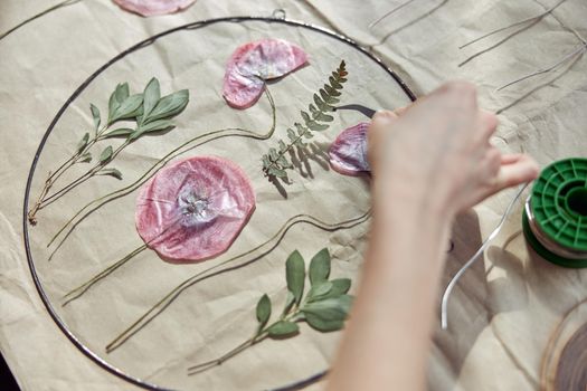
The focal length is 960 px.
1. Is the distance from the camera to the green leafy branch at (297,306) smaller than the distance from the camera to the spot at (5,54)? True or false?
true
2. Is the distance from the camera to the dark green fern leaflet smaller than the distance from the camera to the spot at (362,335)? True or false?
false
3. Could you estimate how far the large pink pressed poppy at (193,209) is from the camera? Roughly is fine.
around 60 cm
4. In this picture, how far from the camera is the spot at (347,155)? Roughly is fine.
around 62 cm
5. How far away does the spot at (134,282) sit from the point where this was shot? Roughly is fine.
around 59 cm
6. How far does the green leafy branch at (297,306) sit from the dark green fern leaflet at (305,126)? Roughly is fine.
around 12 cm
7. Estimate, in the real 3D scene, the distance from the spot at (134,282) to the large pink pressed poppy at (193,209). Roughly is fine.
around 6 cm
